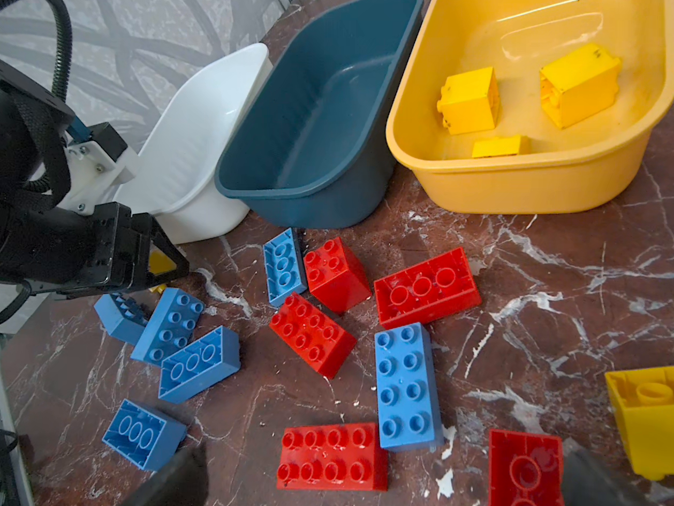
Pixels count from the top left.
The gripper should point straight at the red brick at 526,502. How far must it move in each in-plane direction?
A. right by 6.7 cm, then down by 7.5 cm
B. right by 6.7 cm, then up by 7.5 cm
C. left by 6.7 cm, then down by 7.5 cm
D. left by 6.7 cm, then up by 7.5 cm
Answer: A
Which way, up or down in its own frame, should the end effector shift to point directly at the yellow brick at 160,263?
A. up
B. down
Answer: B
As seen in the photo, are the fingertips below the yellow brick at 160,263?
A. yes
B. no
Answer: A
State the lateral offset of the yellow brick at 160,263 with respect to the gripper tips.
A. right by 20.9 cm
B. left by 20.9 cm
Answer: B
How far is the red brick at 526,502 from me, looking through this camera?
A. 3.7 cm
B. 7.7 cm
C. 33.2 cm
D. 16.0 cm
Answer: D
